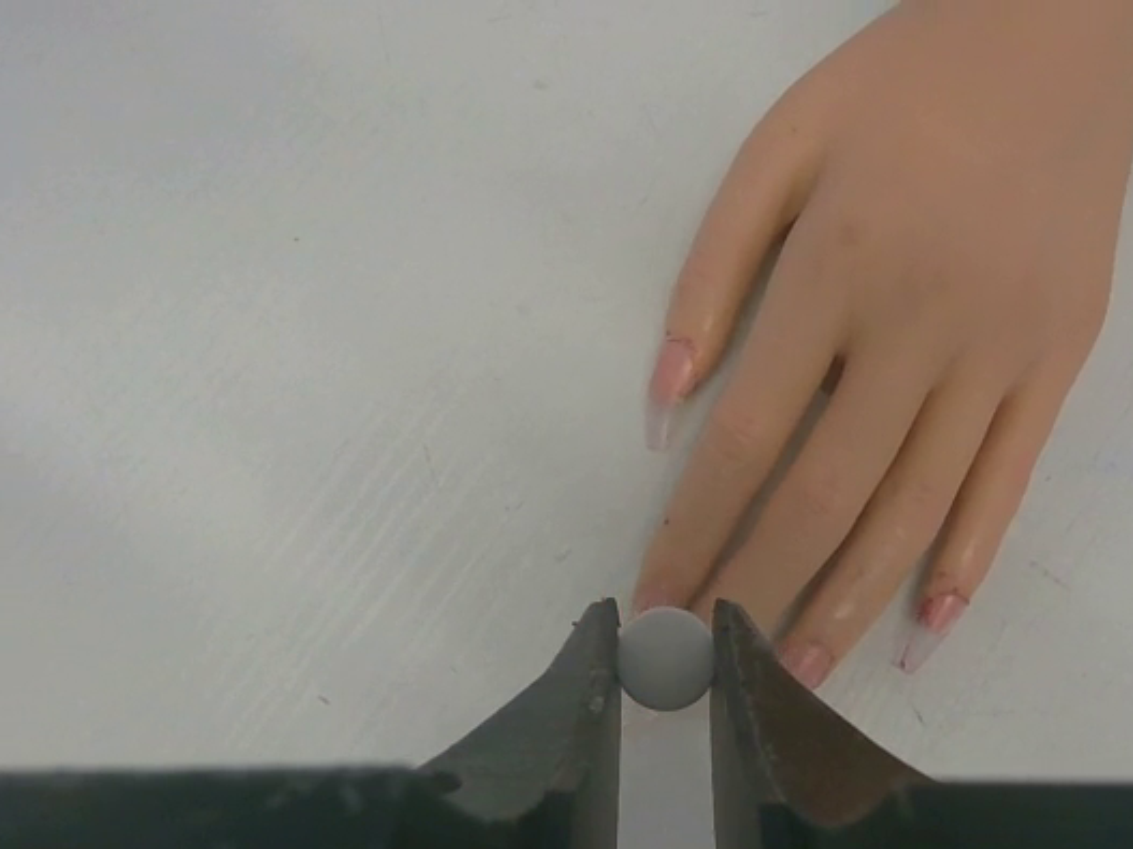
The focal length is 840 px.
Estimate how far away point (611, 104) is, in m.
0.208
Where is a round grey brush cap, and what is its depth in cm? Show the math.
Position in the image: (667, 643)
Endpoints: (665, 609), (665, 710)
Size in pixels = 710 - 609 = 101 px
True size: about 1.5 cm
Distance = focal length * true size / size in pixels = 840 * 1.5 / 101 = 12.5 cm
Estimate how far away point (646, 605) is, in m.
0.178
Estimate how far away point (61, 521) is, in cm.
19.0
